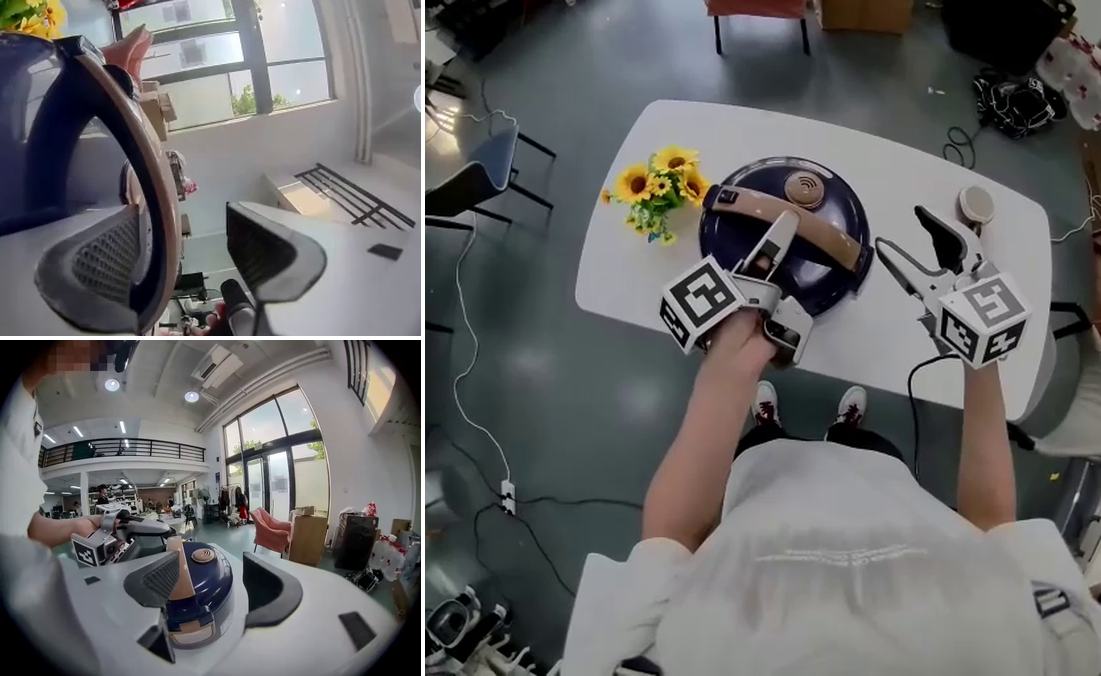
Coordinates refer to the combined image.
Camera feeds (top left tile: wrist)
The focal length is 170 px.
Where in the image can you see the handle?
[151, 169]

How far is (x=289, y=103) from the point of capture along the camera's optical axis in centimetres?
328.9

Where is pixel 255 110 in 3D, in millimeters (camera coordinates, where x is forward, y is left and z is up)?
(3257, -916, 1103)

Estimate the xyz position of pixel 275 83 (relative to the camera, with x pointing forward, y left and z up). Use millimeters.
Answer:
(3082, -1337, 1621)

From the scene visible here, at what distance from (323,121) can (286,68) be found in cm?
135.3

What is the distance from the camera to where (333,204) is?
2630 millimetres

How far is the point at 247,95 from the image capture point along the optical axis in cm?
311.5

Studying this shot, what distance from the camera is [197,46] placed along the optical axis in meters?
2.580

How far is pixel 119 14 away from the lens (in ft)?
6.759

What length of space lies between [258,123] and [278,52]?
59.66 inches

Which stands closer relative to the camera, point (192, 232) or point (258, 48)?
point (258, 48)

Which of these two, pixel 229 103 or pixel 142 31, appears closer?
pixel 142 31

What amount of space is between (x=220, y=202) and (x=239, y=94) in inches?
86.02

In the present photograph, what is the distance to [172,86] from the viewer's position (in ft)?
9.302

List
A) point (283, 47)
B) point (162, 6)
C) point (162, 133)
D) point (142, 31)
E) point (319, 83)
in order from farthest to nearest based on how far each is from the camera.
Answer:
point (319, 83) → point (283, 47) → point (162, 6) → point (162, 133) → point (142, 31)

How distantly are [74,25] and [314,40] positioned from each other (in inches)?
172.96

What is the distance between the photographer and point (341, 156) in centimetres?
362.5

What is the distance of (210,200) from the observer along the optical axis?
139.80 inches
